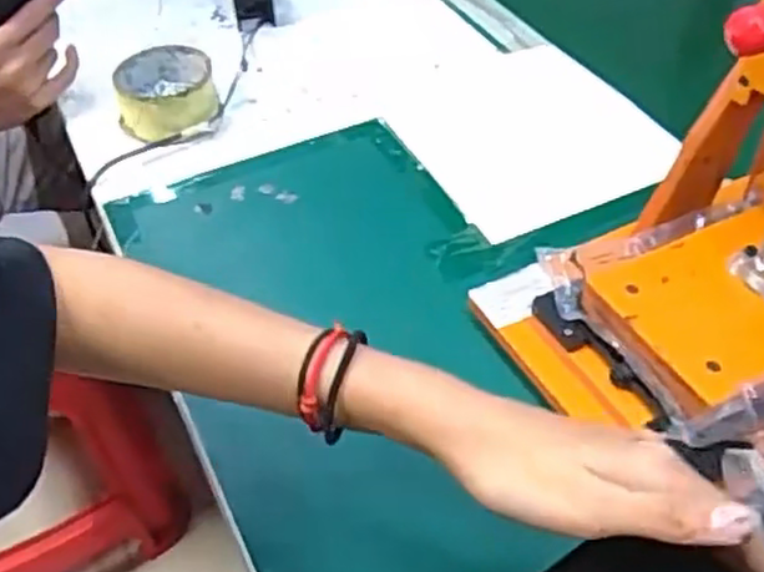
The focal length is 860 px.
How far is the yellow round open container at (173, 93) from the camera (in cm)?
74.2
